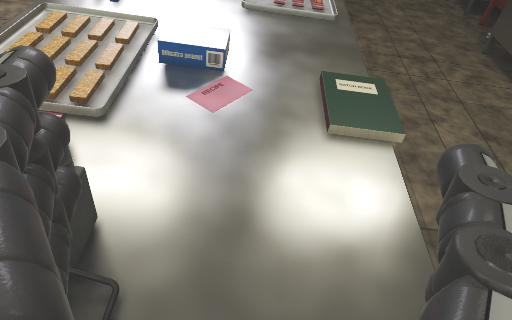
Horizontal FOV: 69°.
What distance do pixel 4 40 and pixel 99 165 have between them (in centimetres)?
47.4

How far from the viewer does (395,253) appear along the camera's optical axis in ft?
1.764

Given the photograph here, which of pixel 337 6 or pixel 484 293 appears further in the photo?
pixel 337 6

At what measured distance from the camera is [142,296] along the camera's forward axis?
1.465ft

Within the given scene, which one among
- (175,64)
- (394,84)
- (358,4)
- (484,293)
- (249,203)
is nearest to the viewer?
(484,293)

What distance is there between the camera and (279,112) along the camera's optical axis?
0.763m

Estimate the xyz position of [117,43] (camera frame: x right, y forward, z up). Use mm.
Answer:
(-330, 887, 277)

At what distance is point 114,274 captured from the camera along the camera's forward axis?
1.518ft

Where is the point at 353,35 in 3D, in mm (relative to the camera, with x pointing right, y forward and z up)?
(288, 1100, 367)

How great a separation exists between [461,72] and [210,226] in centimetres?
309.4

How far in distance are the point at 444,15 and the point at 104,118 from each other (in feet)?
13.925

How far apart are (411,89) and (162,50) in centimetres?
229.3

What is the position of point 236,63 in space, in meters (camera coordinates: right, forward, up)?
(-0.047, 0.892, 0.231)

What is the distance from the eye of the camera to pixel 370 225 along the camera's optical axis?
571 mm

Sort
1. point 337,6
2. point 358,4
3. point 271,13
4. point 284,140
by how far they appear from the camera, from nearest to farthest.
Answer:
point 284,140 → point 271,13 → point 337,6 → point 358,4

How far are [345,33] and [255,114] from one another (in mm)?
527

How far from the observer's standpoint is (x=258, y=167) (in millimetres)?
635

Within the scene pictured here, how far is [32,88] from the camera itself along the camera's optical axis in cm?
10.3

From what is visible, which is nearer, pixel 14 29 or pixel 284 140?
pixel 284 140

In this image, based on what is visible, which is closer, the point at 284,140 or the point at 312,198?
the point at 312,198

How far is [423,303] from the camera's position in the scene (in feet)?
1.589

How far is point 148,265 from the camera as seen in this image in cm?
47.7

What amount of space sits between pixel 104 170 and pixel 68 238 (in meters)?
0.500
